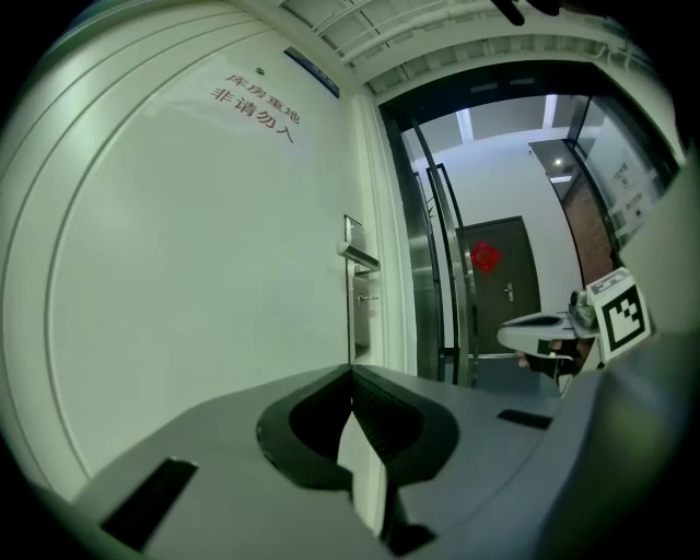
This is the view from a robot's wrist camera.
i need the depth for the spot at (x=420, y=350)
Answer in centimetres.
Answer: 57.6 cm or so.
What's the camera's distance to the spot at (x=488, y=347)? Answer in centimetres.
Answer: Estimated at 234.0 cm.
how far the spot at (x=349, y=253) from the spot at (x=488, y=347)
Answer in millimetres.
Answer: Around 3480 mm.
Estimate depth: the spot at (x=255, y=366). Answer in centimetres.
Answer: That's 17.6 cm.
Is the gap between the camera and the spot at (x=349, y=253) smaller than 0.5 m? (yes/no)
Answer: yes
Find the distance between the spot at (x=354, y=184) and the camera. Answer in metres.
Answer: It's about 0.437 m away.
